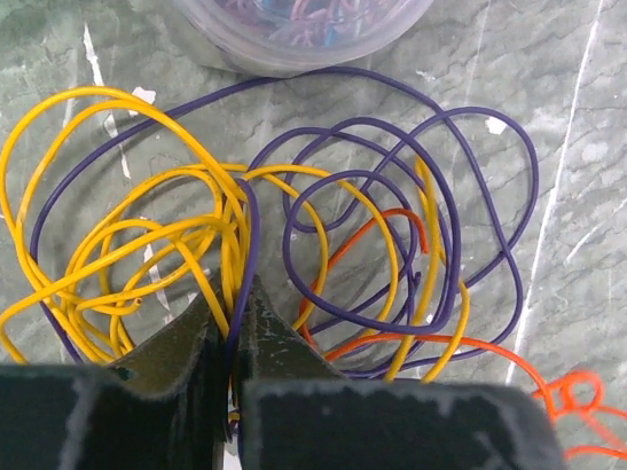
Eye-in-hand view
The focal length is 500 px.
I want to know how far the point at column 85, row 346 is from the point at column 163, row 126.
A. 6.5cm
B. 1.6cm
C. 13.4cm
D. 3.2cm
A. 6.5cm

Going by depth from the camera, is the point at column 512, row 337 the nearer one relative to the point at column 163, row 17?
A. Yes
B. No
B. No

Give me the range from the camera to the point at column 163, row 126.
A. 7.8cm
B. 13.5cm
B. 13.5cm

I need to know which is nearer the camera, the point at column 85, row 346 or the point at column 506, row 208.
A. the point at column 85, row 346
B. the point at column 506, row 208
A. the point at column 85, row 346

